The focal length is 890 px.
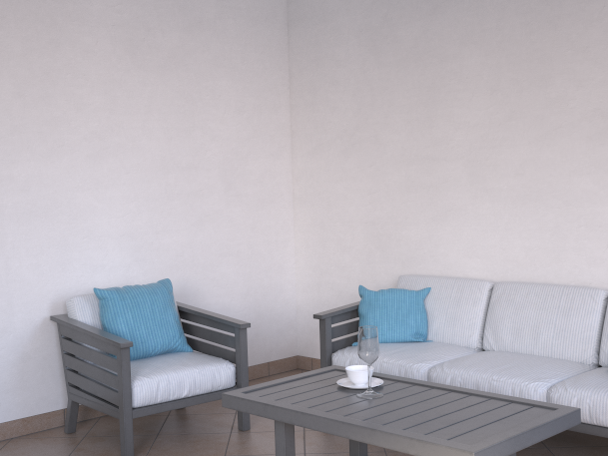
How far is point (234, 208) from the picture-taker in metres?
5.92

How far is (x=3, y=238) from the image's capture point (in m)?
4.75

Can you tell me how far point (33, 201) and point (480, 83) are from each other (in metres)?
2.63

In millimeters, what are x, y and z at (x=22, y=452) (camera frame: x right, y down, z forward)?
(-1460, 1165, 4554)

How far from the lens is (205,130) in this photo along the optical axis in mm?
5730

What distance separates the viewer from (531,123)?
16.3 ft

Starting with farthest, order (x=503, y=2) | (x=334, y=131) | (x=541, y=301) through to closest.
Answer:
(x=334, y=131), (x=503, y=2), (x=541, y=301)

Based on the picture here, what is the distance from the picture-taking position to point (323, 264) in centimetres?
614

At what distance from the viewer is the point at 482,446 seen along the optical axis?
2.93m

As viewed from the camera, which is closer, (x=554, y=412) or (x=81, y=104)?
(x=554, y=412)

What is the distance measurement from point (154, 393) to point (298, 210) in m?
2.18

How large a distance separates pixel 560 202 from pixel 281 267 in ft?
6.96

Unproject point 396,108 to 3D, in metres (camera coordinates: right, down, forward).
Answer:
(0.59, -0.76, 5.61)

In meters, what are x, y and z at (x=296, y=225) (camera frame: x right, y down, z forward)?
(-0.06, -0.02, 6.30)

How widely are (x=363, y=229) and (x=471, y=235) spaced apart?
2.75 feet

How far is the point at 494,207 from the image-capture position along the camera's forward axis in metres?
5.15

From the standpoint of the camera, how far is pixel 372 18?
5.69 metres

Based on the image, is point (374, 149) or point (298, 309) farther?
point (298, 309)

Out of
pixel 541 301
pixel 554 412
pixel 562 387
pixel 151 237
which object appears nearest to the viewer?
pixel 554 412

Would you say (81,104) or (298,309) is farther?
(298,309)

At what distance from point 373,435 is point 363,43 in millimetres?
3245

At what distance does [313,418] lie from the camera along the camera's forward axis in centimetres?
337

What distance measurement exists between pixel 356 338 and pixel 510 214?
1152mm
